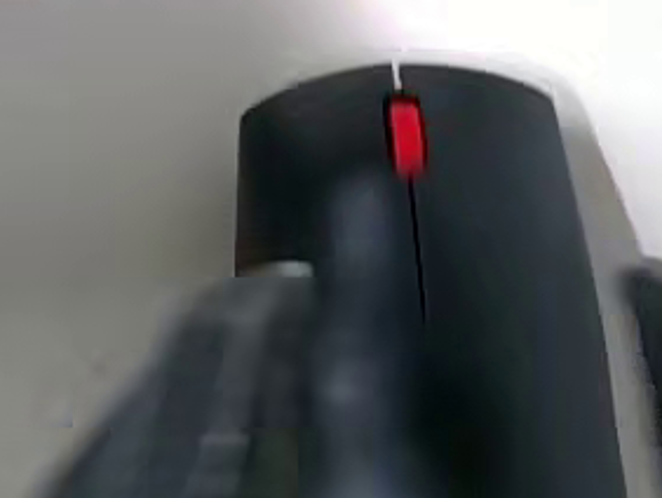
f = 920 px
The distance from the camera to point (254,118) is 0.154 m.
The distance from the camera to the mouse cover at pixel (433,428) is 0.130 m.
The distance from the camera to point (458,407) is 0.132 m.
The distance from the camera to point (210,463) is 0.065 m.
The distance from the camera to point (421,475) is 0.127 m.
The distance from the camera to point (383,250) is 0.133 m.
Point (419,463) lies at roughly 0.128 m from the camera.
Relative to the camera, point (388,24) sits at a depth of 0.183 m.
